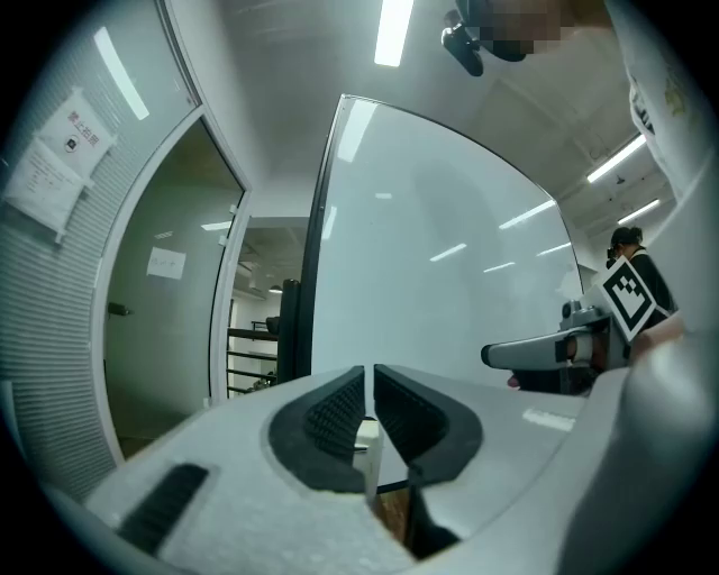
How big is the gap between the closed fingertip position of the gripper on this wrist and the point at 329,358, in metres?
0.11

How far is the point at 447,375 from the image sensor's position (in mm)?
227

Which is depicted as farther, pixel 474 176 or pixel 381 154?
pixel 474 176

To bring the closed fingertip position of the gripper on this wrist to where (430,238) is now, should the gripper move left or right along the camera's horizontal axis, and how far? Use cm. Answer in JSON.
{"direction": "right", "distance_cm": 10.7}

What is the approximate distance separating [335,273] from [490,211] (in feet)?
1.31

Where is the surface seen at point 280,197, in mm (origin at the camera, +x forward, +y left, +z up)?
(1578, 874, 950)

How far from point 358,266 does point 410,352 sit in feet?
0.46

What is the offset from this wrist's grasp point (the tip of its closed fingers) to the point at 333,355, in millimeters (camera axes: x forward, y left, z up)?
(89, 44, -32)

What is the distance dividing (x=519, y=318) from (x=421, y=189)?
34.5 centimetres

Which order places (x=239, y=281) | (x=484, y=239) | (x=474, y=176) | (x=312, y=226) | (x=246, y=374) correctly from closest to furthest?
(x=312, y=226), (x=484, y=239), (x=474, y=176), (x=246, y=374), (x=239, y=281)

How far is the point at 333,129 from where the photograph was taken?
0.28 meters

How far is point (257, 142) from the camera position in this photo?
1.24m

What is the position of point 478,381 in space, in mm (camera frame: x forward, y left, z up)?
(237, -199, -164)

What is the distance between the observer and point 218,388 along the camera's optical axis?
104.3 centimetres

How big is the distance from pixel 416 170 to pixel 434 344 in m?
0.33

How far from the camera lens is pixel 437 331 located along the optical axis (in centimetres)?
23.7

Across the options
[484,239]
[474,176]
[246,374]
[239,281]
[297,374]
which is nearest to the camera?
[297,374]

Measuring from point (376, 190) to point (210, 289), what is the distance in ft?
5.12

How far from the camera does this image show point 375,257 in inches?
9.39

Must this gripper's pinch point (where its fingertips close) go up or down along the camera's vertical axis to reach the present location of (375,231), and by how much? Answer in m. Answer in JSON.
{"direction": "up", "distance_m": 0.135}

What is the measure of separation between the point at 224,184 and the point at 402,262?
5.710 ft

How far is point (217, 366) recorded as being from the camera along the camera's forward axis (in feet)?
3.52

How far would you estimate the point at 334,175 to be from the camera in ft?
0.83

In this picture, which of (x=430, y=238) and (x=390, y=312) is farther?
(x=430, y=238)

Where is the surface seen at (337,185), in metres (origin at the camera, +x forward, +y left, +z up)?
(0.250, 0.041, 0.163)

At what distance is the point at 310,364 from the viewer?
19.0cm

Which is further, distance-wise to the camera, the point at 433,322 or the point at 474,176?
the point at 474,176
